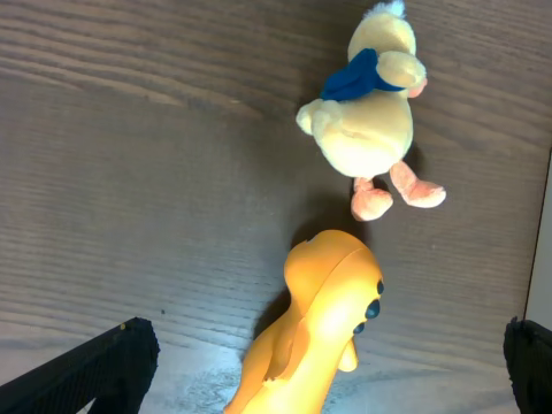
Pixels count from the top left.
**Question:** If I wanted my jaws lined up with the soft toy at (359, 122), how far would I slide sideways? (in meters) Format: JSON Positive means right.
**Answer:** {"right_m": 0.021}

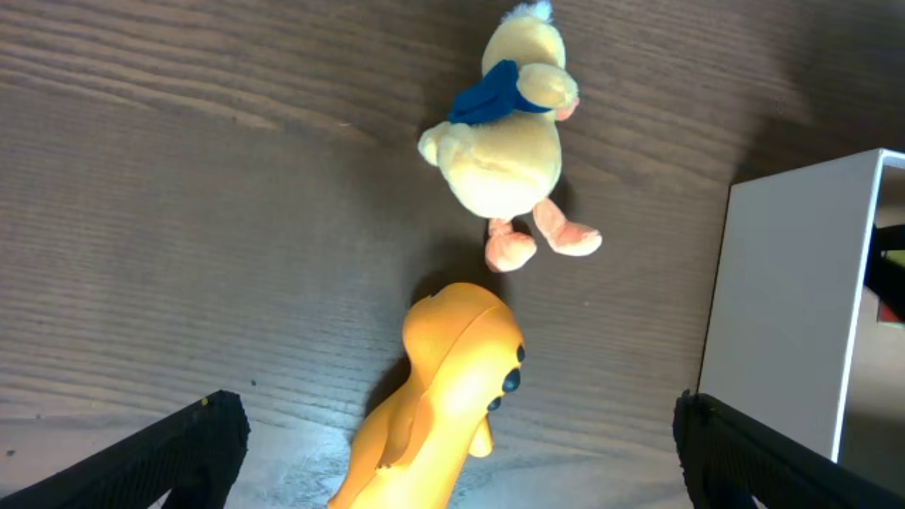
**Question:** If I wanted my jaws lined up with the soft toy at (495, 150), how far would I slide sideways? (in meters) Format: JSON Use signs: + is right.
**Answer:** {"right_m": 0.021}

